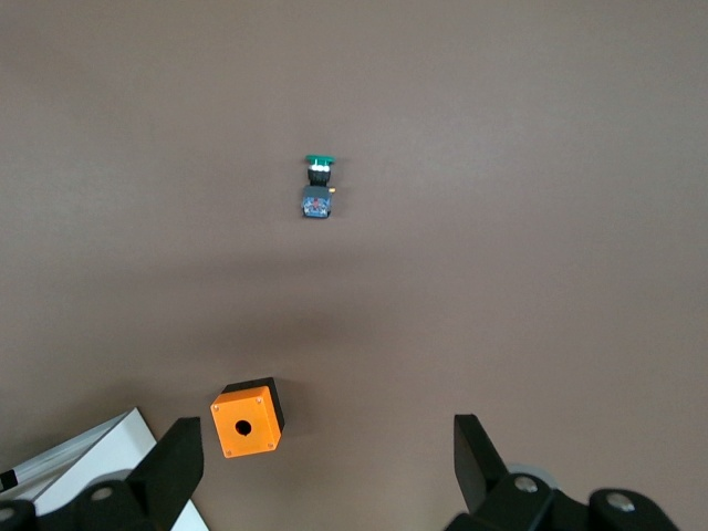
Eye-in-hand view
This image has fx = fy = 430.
1. At what distance from the camera does the surface at (x=232, y=159) appear? Answer in a sentence.
The distance between the camera and the surface at (x=232, y=159) comes out to 571 mm.
2. What distance separates the surface at (x=259, y=407) from the camera? Answer in a sentence.
The surface at (x=259, y=407) lies at roughly 563 mm from the camera.
3. Please compute the straight-line distance between the surface at (x=278, y=143) and the surface at (x=232, y=159). Answer in a sentence.
As the crow flies, the surface at (x=278, y=143) to the surface at (x=232, y=159) is 65 mm.
4. Checking: how far is the surface at (x=653, y=449) from my camera right now? Answer in a sentence.
From where the picture was taken, the surface at (x=653, y=449) is about 614 mm away.
